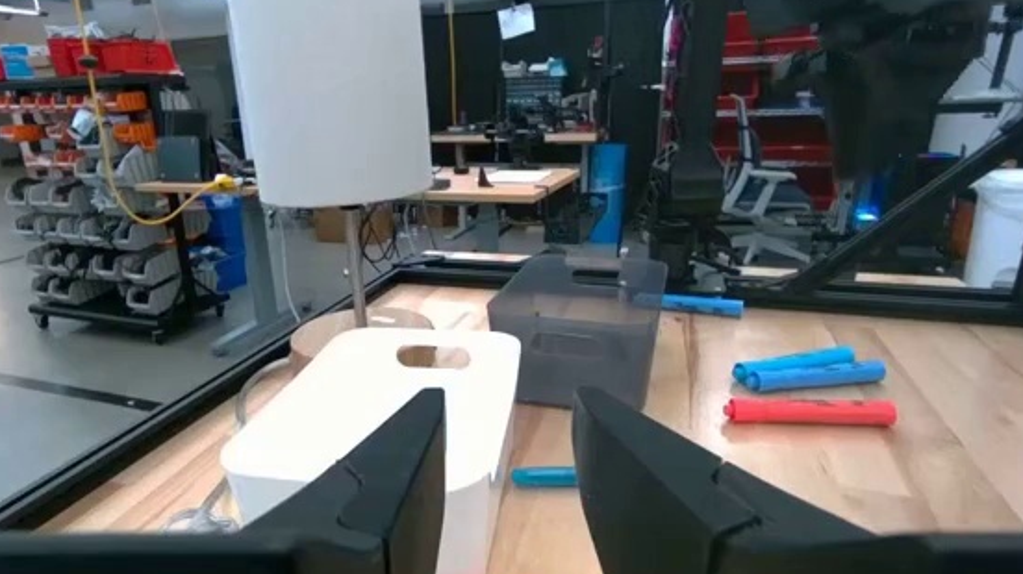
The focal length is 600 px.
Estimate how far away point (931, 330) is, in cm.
62.5
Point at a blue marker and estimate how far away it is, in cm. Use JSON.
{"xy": [858, 373], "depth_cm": 51.3}
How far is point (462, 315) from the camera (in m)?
0.72
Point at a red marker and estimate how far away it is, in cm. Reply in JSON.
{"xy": [821, 411], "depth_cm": 45.3}
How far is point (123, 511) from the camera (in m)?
0.39
